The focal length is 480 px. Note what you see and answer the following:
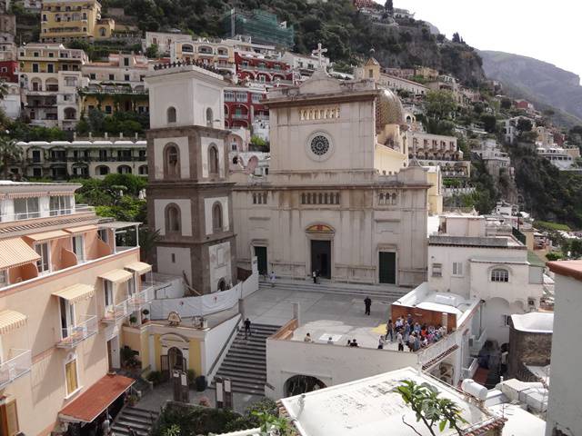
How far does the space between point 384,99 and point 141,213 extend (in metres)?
23.6

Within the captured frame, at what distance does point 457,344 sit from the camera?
67.2 ft

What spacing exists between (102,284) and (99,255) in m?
1.73

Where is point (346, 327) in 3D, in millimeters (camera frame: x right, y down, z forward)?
(2661, 5213, 22625)

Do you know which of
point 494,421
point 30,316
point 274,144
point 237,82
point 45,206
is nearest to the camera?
point 494,421

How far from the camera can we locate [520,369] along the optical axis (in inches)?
818

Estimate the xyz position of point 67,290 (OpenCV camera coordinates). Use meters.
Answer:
(-8.23, 2.67, 17.53)

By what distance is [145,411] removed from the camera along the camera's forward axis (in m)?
19.3

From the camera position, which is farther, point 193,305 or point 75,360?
point 193,305

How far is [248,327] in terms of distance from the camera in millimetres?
23078

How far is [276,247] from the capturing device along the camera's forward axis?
32.0m

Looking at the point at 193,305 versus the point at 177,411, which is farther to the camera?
the point at 193,305

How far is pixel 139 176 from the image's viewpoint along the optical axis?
55625 mm

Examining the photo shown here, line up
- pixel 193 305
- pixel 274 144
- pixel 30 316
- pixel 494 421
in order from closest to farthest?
pixel 494 421 < pixel 30 316 < pixel 193 305 < pixel 274 144

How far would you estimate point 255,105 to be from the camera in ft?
241

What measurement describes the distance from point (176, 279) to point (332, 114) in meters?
14.2

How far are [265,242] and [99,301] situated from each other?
13991 mm

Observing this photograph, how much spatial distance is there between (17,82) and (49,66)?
6.73 m

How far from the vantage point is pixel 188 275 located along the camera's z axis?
1026 inches

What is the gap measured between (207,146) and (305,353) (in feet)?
42.7

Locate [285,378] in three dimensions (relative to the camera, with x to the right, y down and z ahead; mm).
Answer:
(-245, 6660, 19734)

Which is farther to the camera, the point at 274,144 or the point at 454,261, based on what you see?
the point at 274,144

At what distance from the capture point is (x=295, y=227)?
103ft
